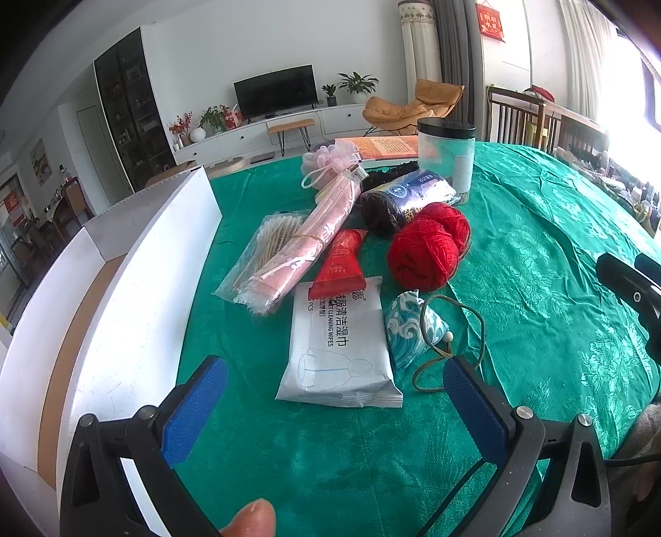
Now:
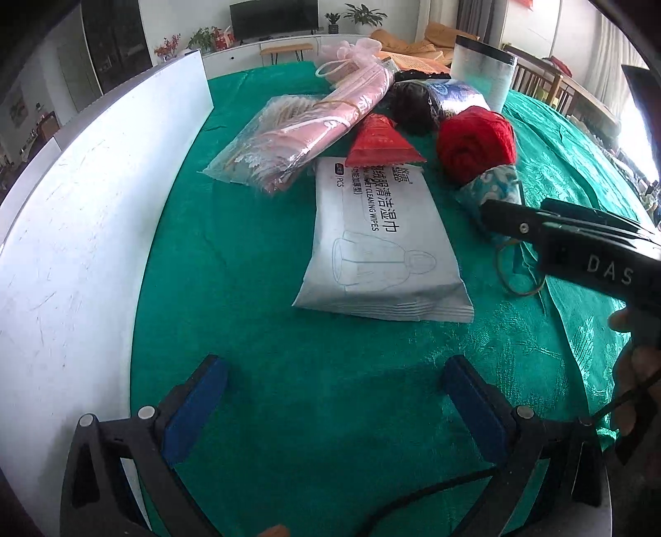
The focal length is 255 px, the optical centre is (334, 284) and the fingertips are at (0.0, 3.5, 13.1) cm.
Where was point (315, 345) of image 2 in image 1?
[292, 424]
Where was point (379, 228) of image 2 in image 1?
[333, 343]
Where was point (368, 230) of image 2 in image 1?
[325, 346]
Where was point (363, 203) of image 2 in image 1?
[324, 323]
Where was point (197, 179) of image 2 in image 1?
[212, 296]
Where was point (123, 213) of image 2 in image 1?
[161, 327]
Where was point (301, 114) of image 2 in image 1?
[282, 247]
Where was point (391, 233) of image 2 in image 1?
[341, 347]
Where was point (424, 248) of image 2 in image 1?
[364, 356]
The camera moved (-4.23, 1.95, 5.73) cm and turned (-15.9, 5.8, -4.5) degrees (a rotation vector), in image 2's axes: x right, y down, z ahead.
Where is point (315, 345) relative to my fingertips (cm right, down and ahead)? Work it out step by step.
Same point in image 1: (292, 424)
Lens distortion: too large to triangulate
Depth by eye ≈ 11.3 cm
Right of the camera = (x - centre x) · depth / focal length = (315 - 334) · 11.3 / 255 = -0.8 cm
Down from the camera = (y - centre y) · depth / focal length = (345 - 284) · 11.3 / 255 = 2.7 cm
From the fingertips = (right, down, depth) - fingertips = (-0.8, 2.7, 11.3) - (0.0, 3.5, 13.1) = (-0.8, -0.8, -1.8) cm
Would the fingertips close on that exact spot? maybe
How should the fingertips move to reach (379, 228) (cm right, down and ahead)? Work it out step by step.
Same point in image 1: (333, 343)
Lens distortion: small
Corrected for the turn = (333, 343) rotated by (15.9, -5.8, 4.5) degrees = (305, 270)
Shift in x = 305 - 379 = -74 px
Pixels from centre = 305 - 334 = -29 px
Depth = (focal length · move right - pixels from centre · move ahead) / shift = (255 · (-4.23) - (-29) · 5.73) / (-74) = (-1078.65 - (-166.17)) / (-74) = -912.48 / (-74) = 12.3 cm
Right of the camera = (x - centre x) · depth / focal length = (379 - 334) · 12.3 / 255 = 2.2 cm
Down from the camera = (y - centre y) · depth / focal length = (228 - 284) · 12.3 / 255 = -2.7 cm
From the fingertips = (right, down, depth) - fingertips = (2.2, -2.7, 12.3) - (0.0, 3.5, 13.1) = (2.2, -6.2, -0.8) cm
Would the fingertips close on that exact spot? no
